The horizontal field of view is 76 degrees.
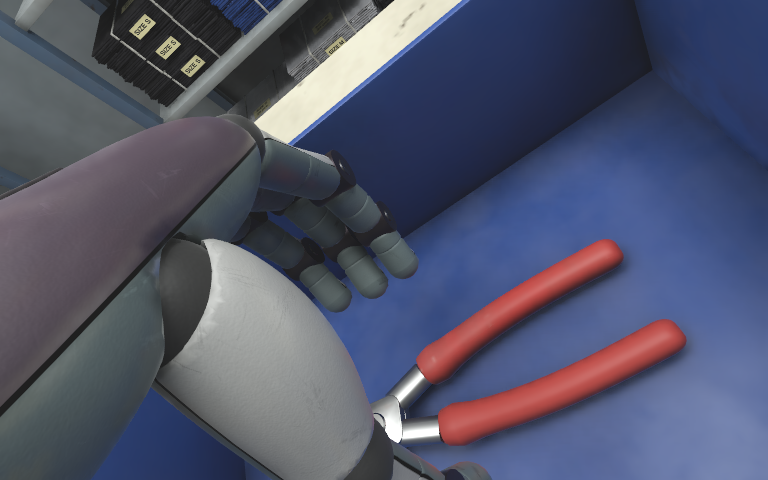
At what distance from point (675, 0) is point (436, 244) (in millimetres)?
150

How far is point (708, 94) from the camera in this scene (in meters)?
0.199

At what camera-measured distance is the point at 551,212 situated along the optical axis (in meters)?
0.241

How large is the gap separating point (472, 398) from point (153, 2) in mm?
1278

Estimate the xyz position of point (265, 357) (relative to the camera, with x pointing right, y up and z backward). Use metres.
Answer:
(-0.020, -0.020, -0.083)

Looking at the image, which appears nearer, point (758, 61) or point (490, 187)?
point (758, 61)

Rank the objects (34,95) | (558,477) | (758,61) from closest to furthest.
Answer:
(758,61)
(558,477)
(34,95)

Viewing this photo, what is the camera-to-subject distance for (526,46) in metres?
0.212

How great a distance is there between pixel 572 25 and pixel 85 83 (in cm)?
130.6

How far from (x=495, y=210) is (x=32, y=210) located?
0.719ft

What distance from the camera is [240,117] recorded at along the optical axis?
129mm

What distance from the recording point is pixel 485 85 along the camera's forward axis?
0.222 m

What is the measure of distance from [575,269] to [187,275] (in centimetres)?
17.1

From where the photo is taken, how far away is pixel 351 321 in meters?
0.285

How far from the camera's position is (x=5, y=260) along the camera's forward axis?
0.200 feet

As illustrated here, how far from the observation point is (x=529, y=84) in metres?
0.228

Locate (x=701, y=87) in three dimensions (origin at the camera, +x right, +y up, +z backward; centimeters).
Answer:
(12.9, 6.2, -20.1)

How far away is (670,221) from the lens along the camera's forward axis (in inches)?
8.16

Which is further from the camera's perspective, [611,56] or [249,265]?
[611,56]

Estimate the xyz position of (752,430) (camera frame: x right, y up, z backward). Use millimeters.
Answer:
(122, -63, -165)

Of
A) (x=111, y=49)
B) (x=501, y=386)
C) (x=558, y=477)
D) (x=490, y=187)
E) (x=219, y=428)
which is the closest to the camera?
(x=219, y=428)

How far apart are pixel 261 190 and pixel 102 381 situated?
0.357 feet
